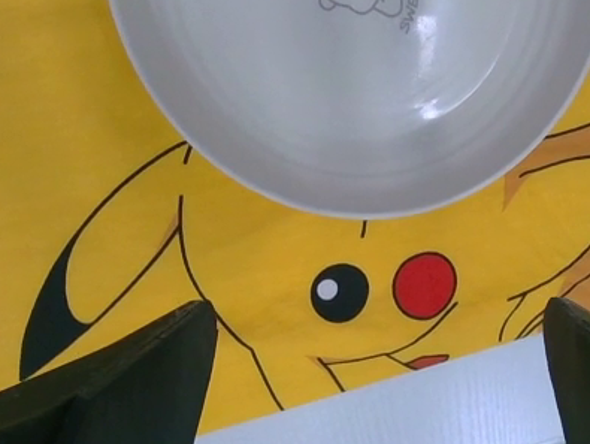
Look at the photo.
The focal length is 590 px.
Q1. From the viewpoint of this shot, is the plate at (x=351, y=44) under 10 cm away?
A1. no

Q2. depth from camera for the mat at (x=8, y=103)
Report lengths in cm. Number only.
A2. 25

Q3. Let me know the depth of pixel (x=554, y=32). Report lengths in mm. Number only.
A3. 244

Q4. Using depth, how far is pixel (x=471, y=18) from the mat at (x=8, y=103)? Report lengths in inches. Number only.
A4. 8

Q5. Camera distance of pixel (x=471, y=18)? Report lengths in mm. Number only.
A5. 250

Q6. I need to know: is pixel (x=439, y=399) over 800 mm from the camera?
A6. no

